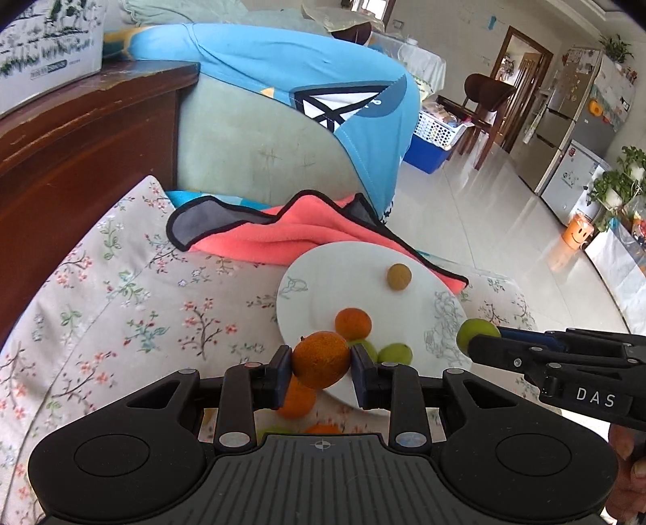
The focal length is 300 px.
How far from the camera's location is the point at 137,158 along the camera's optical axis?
285 millimetres

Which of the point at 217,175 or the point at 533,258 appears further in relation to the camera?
the point at 533,258

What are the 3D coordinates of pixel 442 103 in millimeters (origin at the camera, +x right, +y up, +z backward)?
(1003, 1493, -2095)

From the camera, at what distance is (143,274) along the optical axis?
0.877 ft

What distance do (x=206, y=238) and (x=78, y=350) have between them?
17.1cm

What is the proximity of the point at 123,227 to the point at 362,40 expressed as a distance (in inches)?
81.36

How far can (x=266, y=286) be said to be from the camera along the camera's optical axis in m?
0.299

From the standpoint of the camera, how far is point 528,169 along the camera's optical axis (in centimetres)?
257.5

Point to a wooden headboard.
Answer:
(72, 153)

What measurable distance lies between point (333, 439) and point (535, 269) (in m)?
1.635

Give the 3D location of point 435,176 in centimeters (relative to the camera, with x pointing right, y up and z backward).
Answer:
(68.1, 63.2, -168.4)

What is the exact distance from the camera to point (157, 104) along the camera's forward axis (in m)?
0.272

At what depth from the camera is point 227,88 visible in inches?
12.45

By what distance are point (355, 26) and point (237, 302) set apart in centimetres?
197.2

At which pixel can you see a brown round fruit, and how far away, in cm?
(399, 277), 31.6 cm

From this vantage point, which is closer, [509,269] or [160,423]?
[160,423]

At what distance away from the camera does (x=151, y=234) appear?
29.9 cm

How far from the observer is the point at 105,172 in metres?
0.236

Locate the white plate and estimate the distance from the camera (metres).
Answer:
(416, 294), 0.328 metres

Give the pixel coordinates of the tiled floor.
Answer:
[504,225]

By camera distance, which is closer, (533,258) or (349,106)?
(349,106)

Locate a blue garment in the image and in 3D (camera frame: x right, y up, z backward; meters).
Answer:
(315,101), at (-0.010, 0.211, -0.313)
